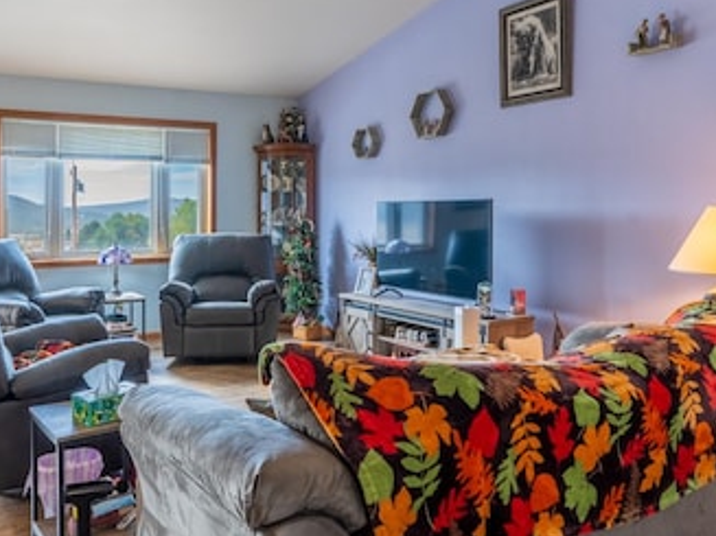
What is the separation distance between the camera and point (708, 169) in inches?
144

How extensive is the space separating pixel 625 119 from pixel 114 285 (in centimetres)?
390

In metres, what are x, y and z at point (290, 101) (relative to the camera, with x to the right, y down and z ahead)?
(-0.70, -1.70, 6.66)

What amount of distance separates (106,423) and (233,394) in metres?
2.18

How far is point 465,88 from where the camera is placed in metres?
4.91

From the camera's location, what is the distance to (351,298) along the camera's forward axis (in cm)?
533

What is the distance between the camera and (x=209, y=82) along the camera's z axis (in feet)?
19.2

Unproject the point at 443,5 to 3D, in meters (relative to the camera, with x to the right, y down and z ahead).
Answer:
(0.62, -1.98, 5.00)

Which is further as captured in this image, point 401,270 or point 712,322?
point 401,270

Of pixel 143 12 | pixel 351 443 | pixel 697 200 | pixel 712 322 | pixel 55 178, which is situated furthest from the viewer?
pixel 55 178

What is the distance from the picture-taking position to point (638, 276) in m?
3.99

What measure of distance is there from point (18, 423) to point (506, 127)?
350cm

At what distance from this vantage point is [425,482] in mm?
1381

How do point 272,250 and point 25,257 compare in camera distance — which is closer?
point 25,257

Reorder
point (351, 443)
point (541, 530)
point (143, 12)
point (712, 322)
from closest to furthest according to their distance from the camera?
point (351, 443) < point (541, 530) < point (712, 322) < point (143, 12)

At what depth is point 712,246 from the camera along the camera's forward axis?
314 cm

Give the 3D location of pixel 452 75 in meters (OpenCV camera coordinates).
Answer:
(0.68, -1.44, 4.99)

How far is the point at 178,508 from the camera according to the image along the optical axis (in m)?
1.64

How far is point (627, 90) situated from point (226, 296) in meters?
3.28

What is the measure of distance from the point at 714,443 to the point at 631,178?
2.37 metres

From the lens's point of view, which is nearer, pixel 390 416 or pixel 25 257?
pixel 390 416

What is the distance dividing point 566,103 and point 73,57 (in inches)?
143

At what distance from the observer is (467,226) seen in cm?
459
